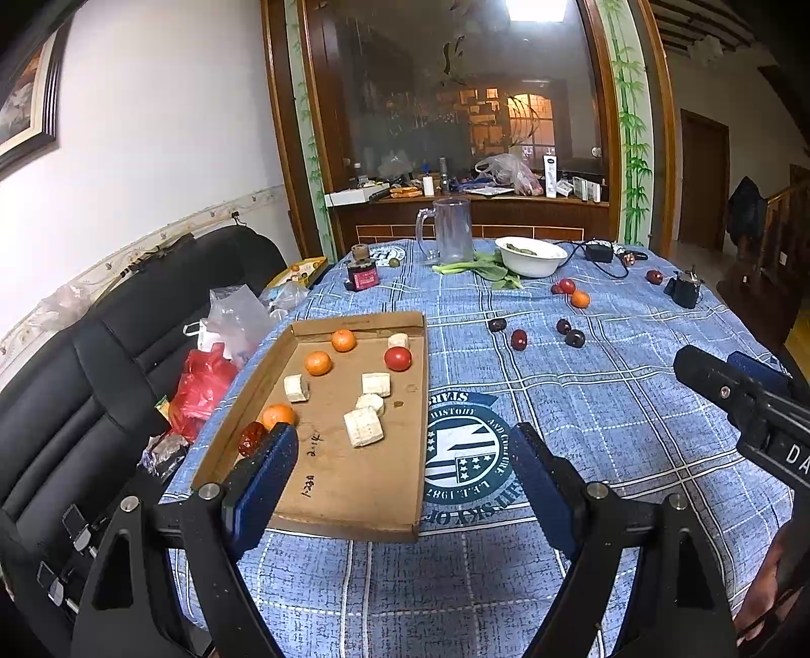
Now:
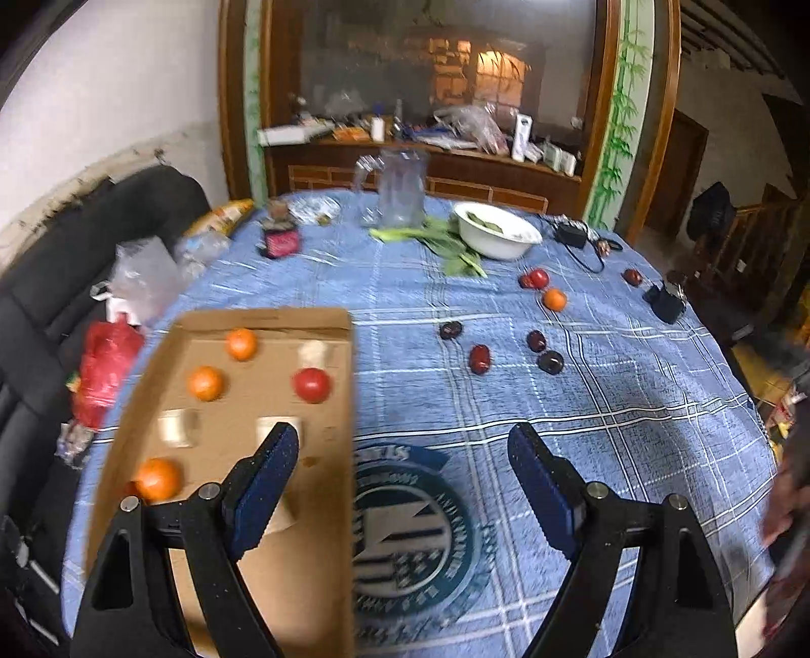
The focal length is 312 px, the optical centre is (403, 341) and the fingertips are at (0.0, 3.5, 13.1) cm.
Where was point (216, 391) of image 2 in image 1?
[326, 366]
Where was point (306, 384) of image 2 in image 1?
[394, 358]
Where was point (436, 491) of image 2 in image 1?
[488, 418]
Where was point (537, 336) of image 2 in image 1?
[564, 322]
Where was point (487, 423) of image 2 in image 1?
[525, 377]
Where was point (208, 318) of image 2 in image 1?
[314, 324]
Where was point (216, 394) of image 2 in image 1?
[325, 369]
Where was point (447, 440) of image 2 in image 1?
[495, 388]
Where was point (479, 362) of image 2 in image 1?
[518, 340]
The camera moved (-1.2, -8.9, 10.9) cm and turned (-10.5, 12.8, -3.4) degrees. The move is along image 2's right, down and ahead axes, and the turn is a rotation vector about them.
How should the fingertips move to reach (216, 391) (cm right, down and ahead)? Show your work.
In image 1: (326, 366)
Lens distortion: too large to triangulate
Depth ≈ 23.9 cm
Right of the camera ≈ -16.6 cm
Down from the camera ≈ 4.4 cm
Offset = (right, down, depth) − fingertips = (-16.6, 4.4, 23.9) − (0.0, 3.5, 13.1) = (-16.6, 0.9, 10.8) cm
Between the fingers? no
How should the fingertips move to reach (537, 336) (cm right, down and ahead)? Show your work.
In image 1: (564, 322)
Lens distortion: significant, but it mostly cancels in the depth
Without the rotation = (564, 322) rotated by (10.5, -12.8, 3.4) degrees = (489, 274)
Disparity in y = 274 − 336 = -62 px
Pixels from centre = 274 − 341 = -67 px
Depth = (focal length × move down − pixels from centre × move ahead) / disparity = (312 × (-8.9) − (-67) × 10.9) / (-62) = (-2776.8 − (-730.3)) / (-62) = -2046.5 / (-62) = 33.0 cm
Right of the camera ≈ 15.2 cm
Down from the camera ≈ -0.5 cm
Offset = (right, down, depth) − fingertips = (15.2, -0.5, 33.0) − (0.0, 3.5, 13.1) = (15.2, -4.0, 19.9) cm
Between the fingers? no
